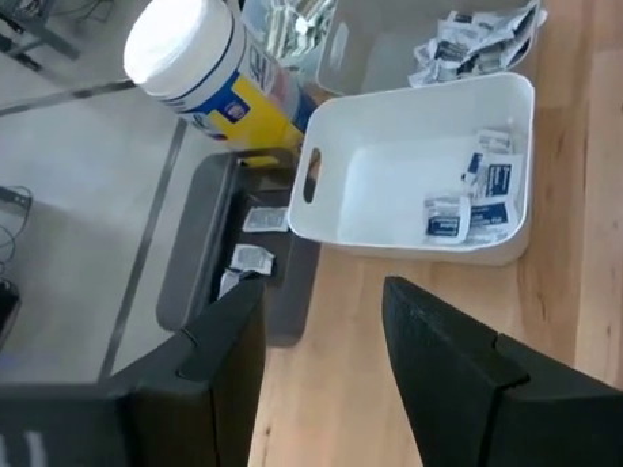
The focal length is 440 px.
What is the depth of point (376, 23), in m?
0.502
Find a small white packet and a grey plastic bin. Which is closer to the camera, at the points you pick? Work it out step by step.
Small white packet: pixel (445, 208), depth: about 39.3 cm
Grey plastic bin: pixel (391, 10), depth: about 48.0 cm
Depths: 39.3 < 48.0
Closer to the camera: small white packet
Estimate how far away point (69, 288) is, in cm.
220.7
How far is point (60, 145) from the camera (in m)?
2.818
